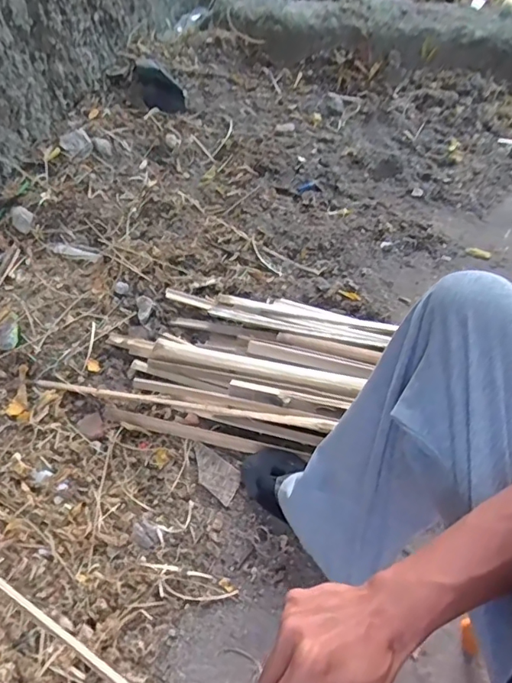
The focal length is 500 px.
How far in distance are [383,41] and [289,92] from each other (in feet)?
1.087

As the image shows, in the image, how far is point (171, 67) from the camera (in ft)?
5.110

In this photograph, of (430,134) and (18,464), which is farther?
(430,134)

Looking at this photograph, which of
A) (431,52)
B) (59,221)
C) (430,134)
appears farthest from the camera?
(431,52)

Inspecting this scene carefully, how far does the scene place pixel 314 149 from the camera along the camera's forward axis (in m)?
1.370

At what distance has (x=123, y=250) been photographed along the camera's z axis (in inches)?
43.76

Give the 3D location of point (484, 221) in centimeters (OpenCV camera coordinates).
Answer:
(53.6, -28.1, 118.1)

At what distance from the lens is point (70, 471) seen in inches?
33.56

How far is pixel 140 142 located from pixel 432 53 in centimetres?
95.6

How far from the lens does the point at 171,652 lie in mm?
717

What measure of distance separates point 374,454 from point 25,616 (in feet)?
1.832

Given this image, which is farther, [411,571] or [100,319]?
[100,319]

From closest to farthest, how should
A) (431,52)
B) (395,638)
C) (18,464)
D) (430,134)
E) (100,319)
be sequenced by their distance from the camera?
(395,638) < (18,464) < (100,319) < (430,134) < (431,52)

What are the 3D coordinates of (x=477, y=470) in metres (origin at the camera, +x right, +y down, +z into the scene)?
(0.207, 0.121, 0.470)

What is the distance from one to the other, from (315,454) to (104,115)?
1.076 metres

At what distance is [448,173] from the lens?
129.9 centimetres

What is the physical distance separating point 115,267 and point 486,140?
40.98 inches

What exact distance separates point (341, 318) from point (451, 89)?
0.934m

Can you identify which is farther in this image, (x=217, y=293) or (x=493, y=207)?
(x=493, y=207)

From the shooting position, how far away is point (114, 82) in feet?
4.710

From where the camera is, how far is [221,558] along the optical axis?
2.577 feet

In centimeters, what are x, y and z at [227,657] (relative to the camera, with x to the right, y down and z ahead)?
(-4.1, 45.0, 71.6)

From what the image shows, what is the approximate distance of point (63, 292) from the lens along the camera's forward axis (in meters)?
1.033
